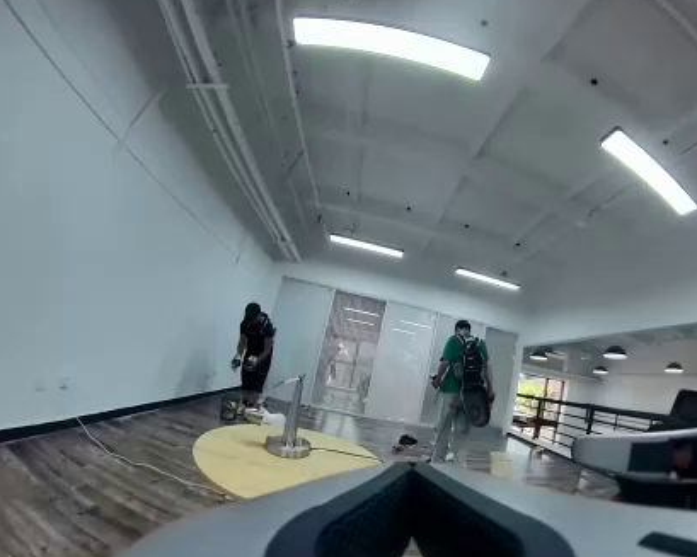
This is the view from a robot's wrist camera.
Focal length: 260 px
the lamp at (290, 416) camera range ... 0.8m
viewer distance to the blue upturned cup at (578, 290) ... No blue upturned cup in view
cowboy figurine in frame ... No
